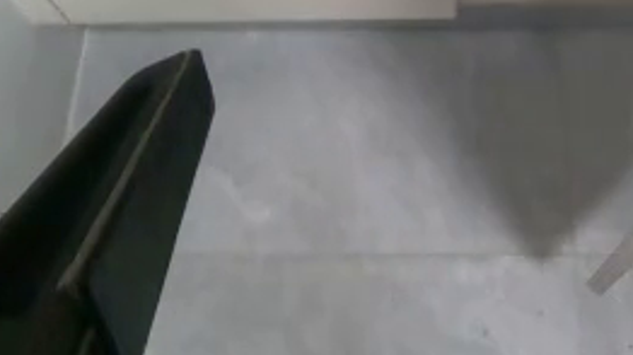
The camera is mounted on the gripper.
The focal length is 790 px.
sensor-to-spot at (305, 237) distance (millimetres) ... 840
the spot at (578, 329) camera range (millimetres) ... 772
measured depth of the spot at (590, 201) (millimetres) ... 803
the spot at (225, 6) depth estimate (millimetres) ... 749
point-to-point distance the spot at (305, 237)–the spot at (363, 78) (millimetres) ... 184
the spot at (363, 78) depth estimate (millimetres) ... 872
